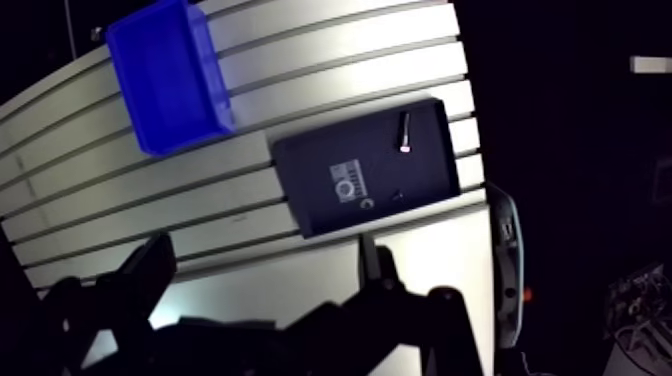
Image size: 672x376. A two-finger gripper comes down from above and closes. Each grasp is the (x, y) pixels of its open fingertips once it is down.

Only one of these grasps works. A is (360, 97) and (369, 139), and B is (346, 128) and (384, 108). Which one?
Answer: A

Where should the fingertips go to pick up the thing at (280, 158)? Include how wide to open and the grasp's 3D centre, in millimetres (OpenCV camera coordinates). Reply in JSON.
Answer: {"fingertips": [[354, 109], [360, 132]], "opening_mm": 28, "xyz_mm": [30, -93, 455]}

